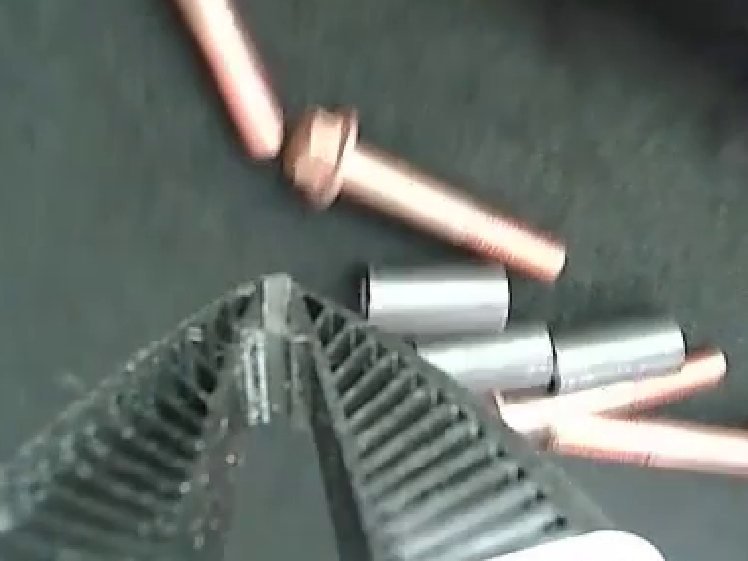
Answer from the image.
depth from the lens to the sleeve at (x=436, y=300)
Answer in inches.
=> Around 7.8 in
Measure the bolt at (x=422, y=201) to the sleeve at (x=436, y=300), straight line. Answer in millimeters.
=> Around 24 mm
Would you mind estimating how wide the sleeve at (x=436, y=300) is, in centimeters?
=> Around 1.6 cm
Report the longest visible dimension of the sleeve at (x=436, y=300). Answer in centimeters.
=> Around 3.4 cm
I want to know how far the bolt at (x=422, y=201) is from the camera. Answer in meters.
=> Around 0.190 m
